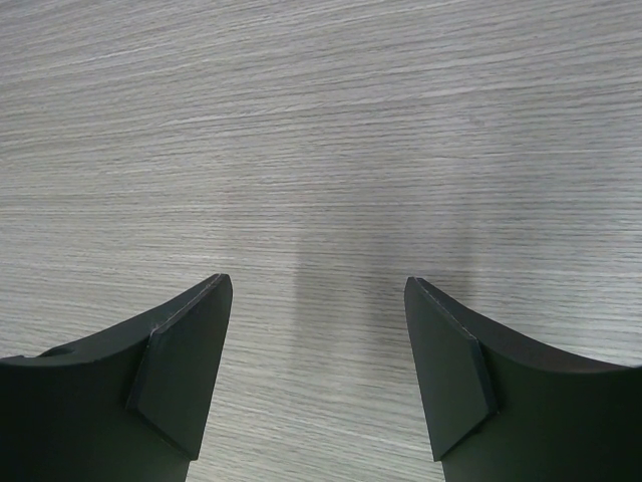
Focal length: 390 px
Along the camera's viewing axis, the spot at pixel (433, 434) is 11.3 centimetres out.
The camera is separated from the spot at pixel (552, 425) by 5.8 centimetres.
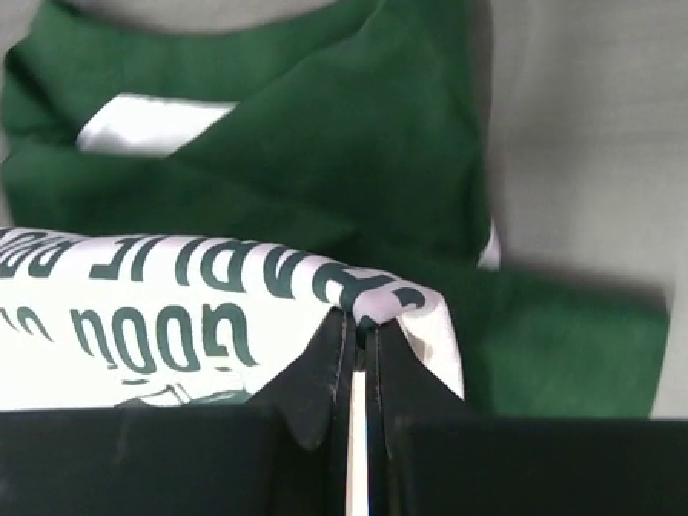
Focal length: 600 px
Along the camera's viewing axis, the spot at pixel (309, 46) is 19.3 centimetres out.
The camera is separated from the spot at pixel (138, 370) by 18.6 centimetres.
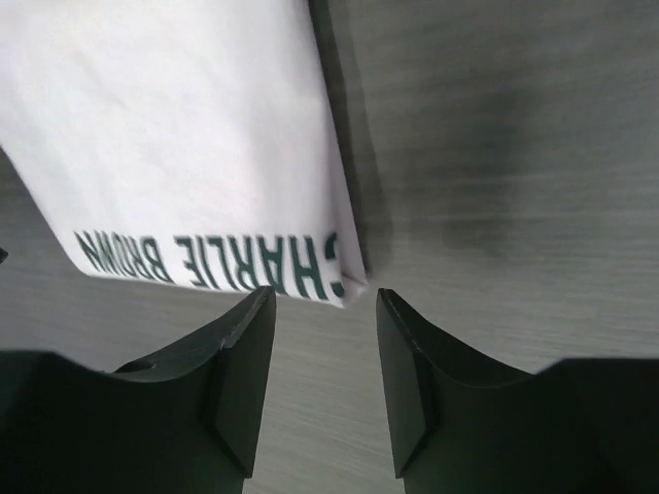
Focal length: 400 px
Along the camera's viewing axis, the spot at pixel (526, 368) is 16.9 centimetres out.
The camera is separated from the spot at pixel (351, 237) by 17.5 centimetres.
